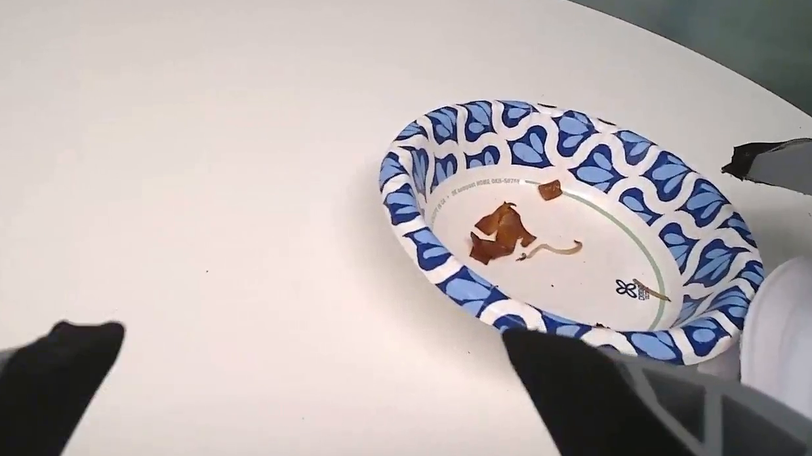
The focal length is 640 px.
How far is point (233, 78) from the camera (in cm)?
42.7
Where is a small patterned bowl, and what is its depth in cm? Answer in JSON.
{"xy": [551, 221], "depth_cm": 34.5}
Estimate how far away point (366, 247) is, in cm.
31.4
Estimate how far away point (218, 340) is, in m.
0.259
